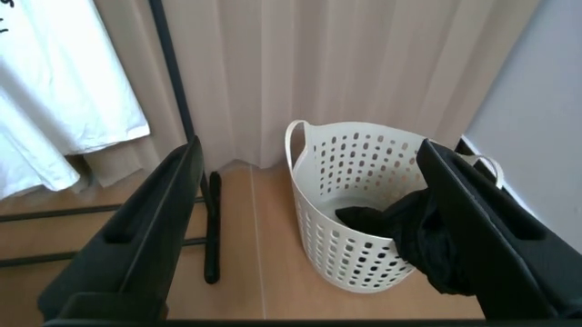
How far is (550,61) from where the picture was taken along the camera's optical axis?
81.5cm

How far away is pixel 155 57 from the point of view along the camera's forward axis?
0.812 m

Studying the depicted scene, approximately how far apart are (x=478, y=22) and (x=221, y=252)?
1013mm

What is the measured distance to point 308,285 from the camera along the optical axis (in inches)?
32.63

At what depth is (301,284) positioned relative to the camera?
0.830 metres

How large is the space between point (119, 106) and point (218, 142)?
1.135ft

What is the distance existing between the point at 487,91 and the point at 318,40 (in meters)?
0.660

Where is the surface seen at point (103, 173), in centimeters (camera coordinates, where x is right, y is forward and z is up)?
(-62.6, 98.5, -3.7)

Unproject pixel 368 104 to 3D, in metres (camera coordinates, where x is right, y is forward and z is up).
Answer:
(0.268, 1.017, 0.198)

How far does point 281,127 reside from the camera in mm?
1020

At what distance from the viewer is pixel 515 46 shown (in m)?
0.912

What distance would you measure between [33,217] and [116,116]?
52.5 cm

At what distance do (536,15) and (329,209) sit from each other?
82.2 cm

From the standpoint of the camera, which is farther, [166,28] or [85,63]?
[85,63]

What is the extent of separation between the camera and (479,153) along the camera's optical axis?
1.095 m

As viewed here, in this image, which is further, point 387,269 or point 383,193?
point 383,193

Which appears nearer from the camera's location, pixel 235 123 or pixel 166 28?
pixel 166 28

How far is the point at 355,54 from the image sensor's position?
34.17 inches

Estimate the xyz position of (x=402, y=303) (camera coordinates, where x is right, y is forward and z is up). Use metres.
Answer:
(0.304, 0.802, -0.382)

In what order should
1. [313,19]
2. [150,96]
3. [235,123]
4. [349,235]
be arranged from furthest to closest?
[235,123] > [150,96] > [313,19] > [349,235]

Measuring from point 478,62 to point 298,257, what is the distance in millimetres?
842

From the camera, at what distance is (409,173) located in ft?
2.834

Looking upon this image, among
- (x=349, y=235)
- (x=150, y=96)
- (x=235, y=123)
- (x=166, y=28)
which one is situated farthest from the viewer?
(x=235, y=123)
